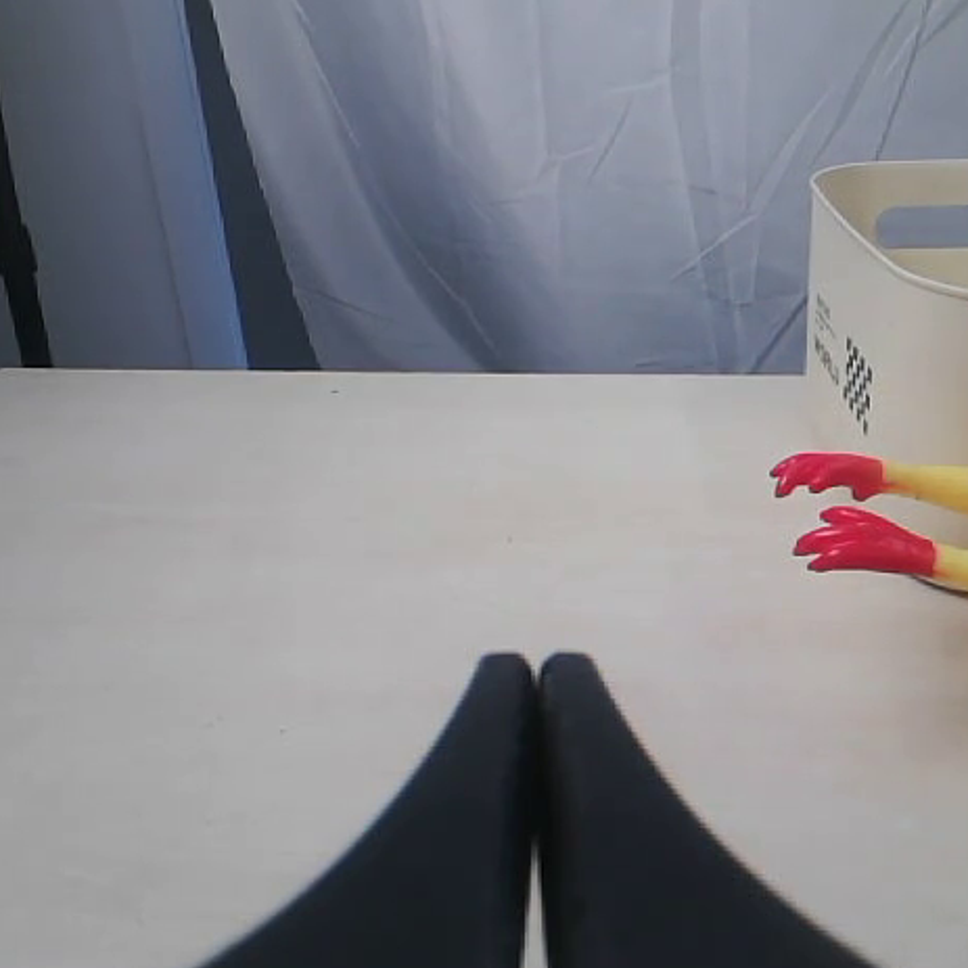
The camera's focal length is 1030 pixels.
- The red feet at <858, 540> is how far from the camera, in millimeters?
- I'd estimate 353 mm.
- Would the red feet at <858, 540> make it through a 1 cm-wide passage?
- Nope.
